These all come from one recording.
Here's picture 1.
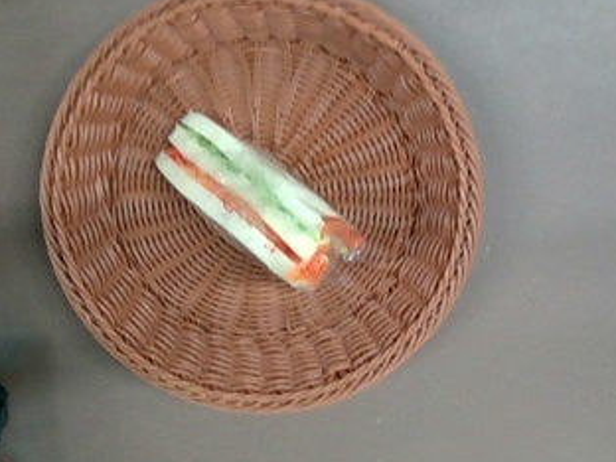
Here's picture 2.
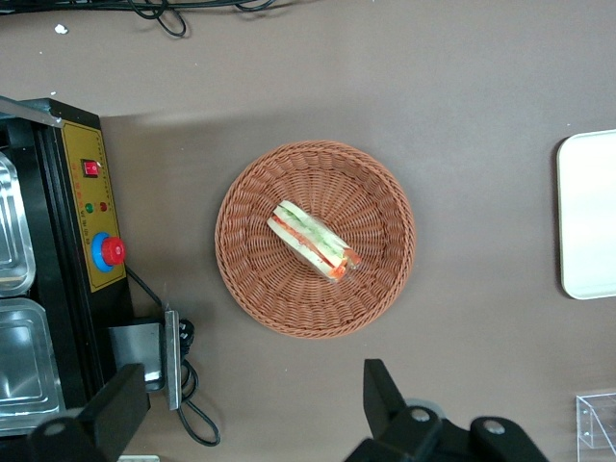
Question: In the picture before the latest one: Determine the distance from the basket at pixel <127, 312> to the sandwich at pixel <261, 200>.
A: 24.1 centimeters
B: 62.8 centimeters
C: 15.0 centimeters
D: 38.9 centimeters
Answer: C: 15.0 centimeters

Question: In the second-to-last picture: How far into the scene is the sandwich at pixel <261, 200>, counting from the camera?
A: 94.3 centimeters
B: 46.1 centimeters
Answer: B: 46.1 centimeters

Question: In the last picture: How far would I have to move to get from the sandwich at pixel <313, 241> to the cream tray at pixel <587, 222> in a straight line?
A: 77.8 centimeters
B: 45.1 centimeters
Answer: B: 45.1 centimeters

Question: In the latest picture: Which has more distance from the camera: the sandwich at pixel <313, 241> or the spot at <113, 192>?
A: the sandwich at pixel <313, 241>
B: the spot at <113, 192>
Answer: B: the spot at <113, 192>

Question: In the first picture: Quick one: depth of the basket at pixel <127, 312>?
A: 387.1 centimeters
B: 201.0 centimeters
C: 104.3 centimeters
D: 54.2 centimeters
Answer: D: 54.2 centimeters

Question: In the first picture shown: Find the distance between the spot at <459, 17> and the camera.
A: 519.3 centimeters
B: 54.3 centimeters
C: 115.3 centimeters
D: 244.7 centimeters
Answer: B: 54.3 centimeters

